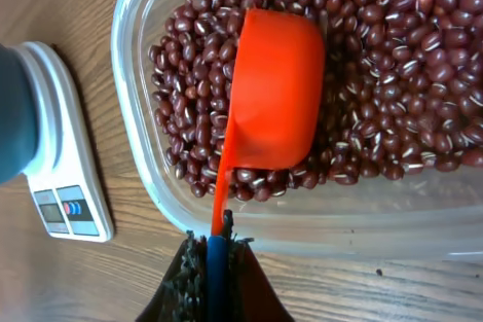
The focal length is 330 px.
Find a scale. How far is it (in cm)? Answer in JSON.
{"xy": [60, 171], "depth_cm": 34.3}
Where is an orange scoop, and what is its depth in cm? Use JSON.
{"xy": [280, 63], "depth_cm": 11.2}
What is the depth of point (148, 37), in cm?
15.0
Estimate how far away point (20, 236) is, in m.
0.559
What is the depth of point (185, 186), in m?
0.153
